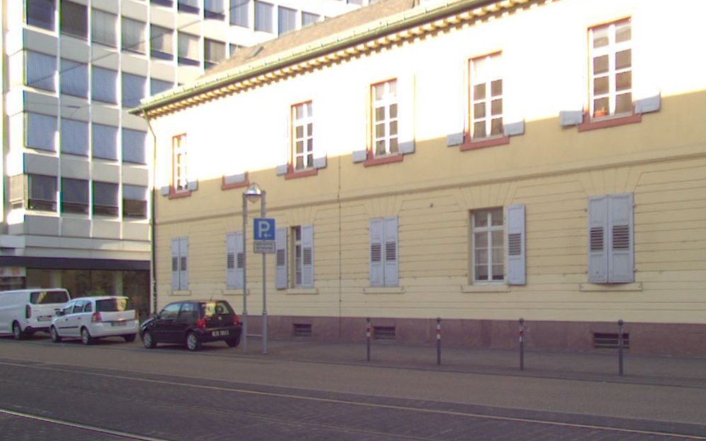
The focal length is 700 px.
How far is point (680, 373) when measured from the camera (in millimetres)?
12466

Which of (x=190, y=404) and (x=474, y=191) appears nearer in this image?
(x=190, y=404)

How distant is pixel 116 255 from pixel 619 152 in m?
32.6

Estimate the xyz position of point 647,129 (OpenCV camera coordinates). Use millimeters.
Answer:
(6686, -2003, 15894)

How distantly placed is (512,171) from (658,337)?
214 inches

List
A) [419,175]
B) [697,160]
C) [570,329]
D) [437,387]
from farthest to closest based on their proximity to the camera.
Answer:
[419,175] > [570,329] > [697,160] > [437,387]

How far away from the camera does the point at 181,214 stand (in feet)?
92.2

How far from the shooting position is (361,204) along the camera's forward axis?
71.4ft

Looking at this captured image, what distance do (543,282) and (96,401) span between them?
11.3m

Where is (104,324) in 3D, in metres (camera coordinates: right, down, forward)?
(-8.37, 3.43, 24.09)

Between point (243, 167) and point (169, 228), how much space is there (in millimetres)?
5070

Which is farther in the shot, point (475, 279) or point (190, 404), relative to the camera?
point (475, 279)

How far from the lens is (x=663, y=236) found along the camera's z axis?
609 inches

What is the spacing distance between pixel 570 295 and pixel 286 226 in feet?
34.4

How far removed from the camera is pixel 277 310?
2400cm

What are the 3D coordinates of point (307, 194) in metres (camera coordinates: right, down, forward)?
(-1.45, -0.81, 23.36)

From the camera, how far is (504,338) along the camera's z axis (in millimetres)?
17919

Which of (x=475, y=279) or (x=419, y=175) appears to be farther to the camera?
(x=419, y=175)

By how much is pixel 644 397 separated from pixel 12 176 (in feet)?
123

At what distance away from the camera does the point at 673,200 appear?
50.5 feet

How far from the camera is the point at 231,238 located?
25.9 meters

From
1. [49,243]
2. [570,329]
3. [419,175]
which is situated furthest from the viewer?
[49,243]

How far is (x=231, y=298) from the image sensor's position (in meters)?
25.7
